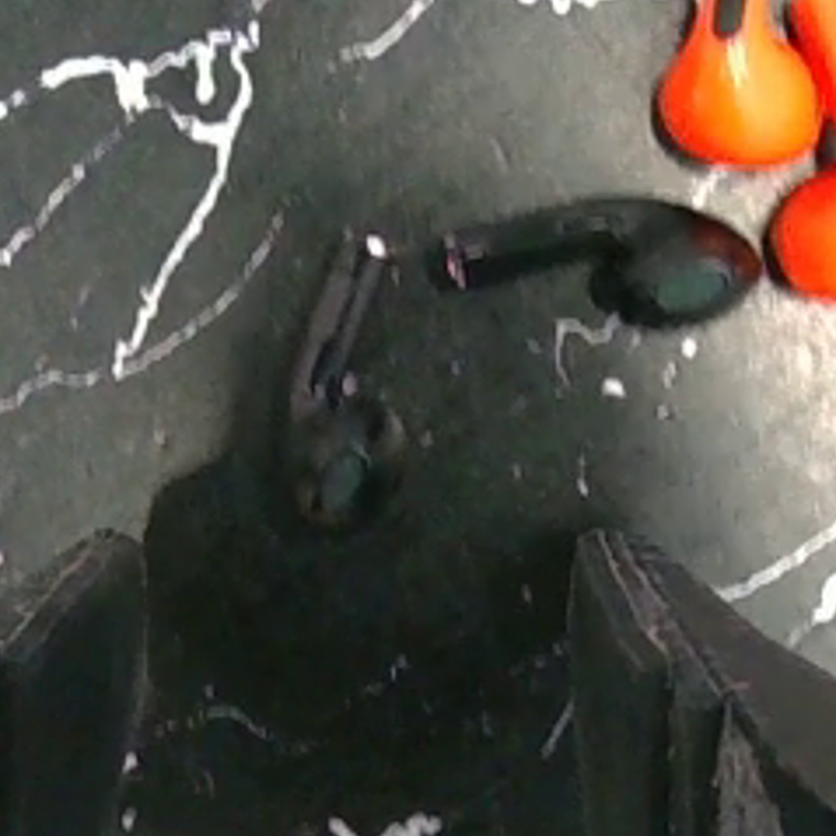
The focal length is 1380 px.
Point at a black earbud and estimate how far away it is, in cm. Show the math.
Pixel: (662, 264)
Opposite edges: (462, 227), (754, 283)
Size in pixels = √((754 − 462)² + (283 − 227)²) = 297 px
Actual size ≈ 3.2 cm
Distance = focal length × actual size ÷ size in pixels = 1380 × 3.2 ÷ 297 = 14.9 cm
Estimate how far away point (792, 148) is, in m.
0.138
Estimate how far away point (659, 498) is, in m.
0.152
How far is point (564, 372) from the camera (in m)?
0.152
